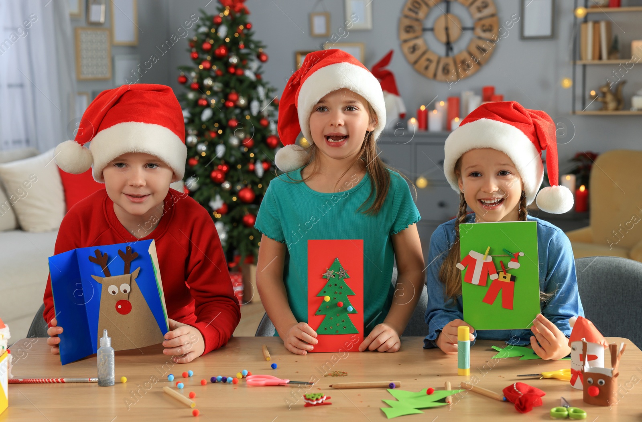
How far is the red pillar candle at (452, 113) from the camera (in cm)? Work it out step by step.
Opposite edges: (451, 96), (450, 130)
True span parallel to the image plane ≈ 29.1 cm
Apparent span = √((451 - 450)² + (130 - 96)²) = 34 px
Focal length ≈ 570 px
Distance = focal length × true span / apparent span = 570 × 29.1 / 34 = 487.9 cm
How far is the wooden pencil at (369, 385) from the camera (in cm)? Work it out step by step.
Opposite edges: (329, 385), (401, 384)
True span parallel to the image plane ≈ 13.2 cm
Apparent span = √((401 - 329)² + (385 - 384)²) = 72 px
Distance = focal length × true span / apparent span = 570 × 13.2 / 72 = 104.5 cm
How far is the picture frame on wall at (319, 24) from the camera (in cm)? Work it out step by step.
Opposite edges: (319, 12), (319, 36)
True span parallel to the image plane ≈ 22.1 cm
Apparent span = 36 - 12 = 24 px
Distance = focal length × true span / apparent span = 570 × 22.1 / 24 = 524.9 cm
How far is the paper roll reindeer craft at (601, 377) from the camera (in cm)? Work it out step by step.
Opposite edges: (610, 344), (610, 405)
True span parallel to the image plane ≈ 10.4 cm
Apparent span = 405 - 344 = 61 px
Distance = focal length × true span / apparent span = 570 × 10.4 / 61 = 97.2 cm
